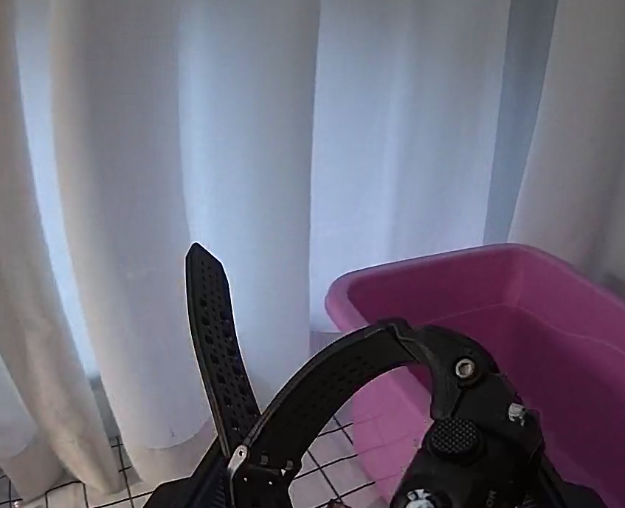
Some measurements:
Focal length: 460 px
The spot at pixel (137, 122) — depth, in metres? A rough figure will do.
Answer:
0.26 metres.
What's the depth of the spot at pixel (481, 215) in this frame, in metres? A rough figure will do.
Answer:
0.45 metres.
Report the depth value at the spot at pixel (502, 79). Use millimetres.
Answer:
384 millimetres.
